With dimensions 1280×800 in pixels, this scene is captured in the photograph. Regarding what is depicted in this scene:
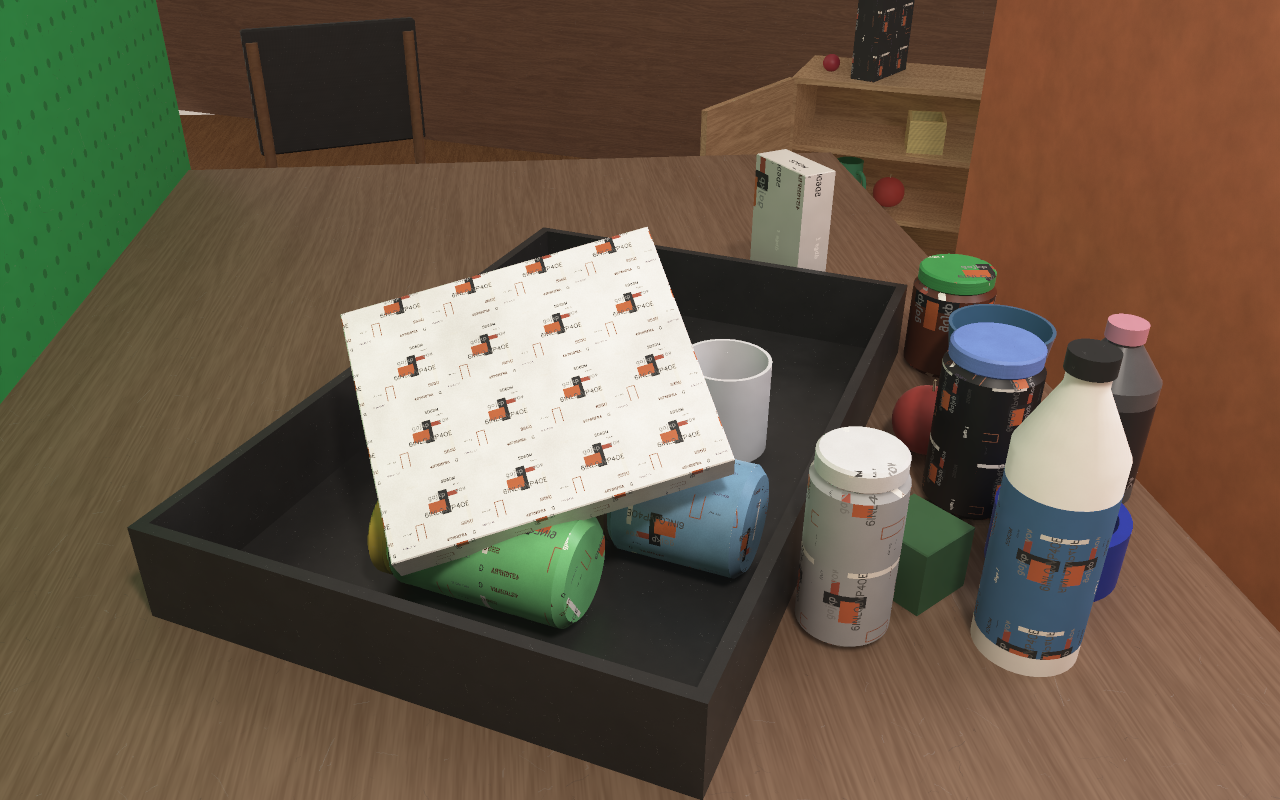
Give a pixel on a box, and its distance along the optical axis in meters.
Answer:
(530, 400), 0.709 meters

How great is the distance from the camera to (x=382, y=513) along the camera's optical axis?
0.680 metres

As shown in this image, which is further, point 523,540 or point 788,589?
point 788,589

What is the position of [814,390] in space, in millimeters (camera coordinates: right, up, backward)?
(165, 9, -1005)

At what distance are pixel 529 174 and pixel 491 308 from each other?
2.878 ft

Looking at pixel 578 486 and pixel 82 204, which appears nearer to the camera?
pixel 578 486

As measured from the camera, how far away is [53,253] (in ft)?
3.627

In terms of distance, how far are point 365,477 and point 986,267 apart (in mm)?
603

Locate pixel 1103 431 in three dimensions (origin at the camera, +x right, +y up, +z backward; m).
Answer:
(0.265, -0.018, -0.608)

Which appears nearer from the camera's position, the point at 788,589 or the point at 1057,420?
the point at 1057,420

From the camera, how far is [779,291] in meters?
1.090

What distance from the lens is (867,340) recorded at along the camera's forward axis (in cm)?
107.8

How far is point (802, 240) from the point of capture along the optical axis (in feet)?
3.514

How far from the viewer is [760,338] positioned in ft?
3.610

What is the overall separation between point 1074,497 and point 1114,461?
0.030 meters

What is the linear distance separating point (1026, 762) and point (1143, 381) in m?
0.324

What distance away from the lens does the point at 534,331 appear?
73.3cm

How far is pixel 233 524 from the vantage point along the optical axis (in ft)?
2.541
